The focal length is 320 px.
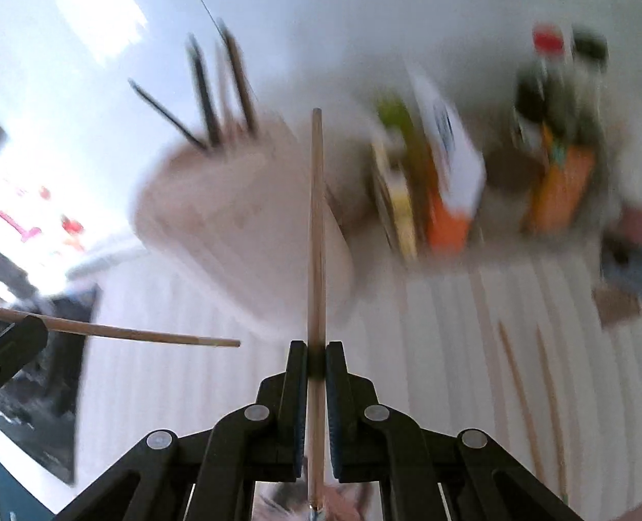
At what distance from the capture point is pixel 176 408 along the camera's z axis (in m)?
0.339

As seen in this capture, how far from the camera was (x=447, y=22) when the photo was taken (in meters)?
0.240

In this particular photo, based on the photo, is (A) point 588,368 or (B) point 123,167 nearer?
(A) point 588,368

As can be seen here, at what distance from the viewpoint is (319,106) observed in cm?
33.2

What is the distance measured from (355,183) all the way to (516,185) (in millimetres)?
208

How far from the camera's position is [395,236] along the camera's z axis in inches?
13.71

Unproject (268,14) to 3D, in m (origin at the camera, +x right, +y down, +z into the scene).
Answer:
(-0.054, -0.244, 0.238)

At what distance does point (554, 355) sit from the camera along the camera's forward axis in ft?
0.787

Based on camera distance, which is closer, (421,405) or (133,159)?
(421,405)

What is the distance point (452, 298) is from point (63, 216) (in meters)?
0.579

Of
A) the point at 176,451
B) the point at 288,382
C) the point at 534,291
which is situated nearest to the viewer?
the point at 176,451

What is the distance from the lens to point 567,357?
0.233m

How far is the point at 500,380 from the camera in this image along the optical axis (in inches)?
9.85

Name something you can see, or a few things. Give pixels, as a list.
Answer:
- utensil holder (236, 219)

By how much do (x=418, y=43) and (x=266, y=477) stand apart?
1.206ft

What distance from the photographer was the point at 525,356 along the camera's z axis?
252mm

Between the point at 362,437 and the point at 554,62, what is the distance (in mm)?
357

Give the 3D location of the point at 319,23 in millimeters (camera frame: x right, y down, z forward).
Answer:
(-3, -237, 251)
